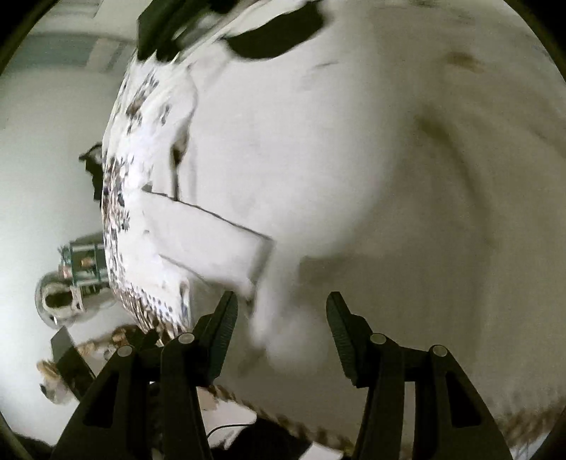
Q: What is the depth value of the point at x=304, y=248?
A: Approx. 145 millimeters
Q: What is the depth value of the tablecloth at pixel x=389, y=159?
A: Approx. 110 millimeters
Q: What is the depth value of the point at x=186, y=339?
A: Approx. 81 millimeters
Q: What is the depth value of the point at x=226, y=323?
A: Approx. 100 millimeters
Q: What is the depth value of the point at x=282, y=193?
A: Approx. 149 millimeters
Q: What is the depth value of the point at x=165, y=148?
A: Approx. 233 millimeters
